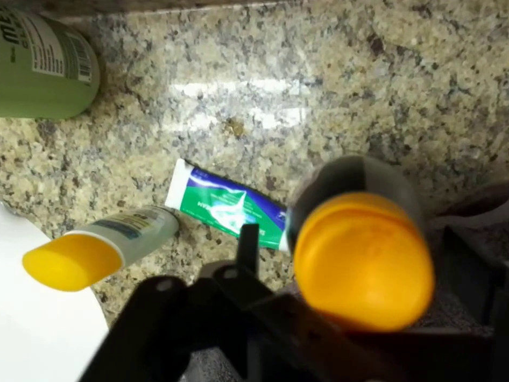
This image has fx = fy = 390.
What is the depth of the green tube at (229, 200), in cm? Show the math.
Actual size ≈ 3.5 cm
Endpoints: (217, 229), (237, 183)
Apparent size = √((237 − 217)² + (229 − 183)²) = 50 px
Depth = focal length × actual size / apparent size = 390 × 3.5 / 50 = 27.3 cm
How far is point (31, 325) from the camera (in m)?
0.33
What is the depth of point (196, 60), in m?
0.27
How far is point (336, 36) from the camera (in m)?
0.25
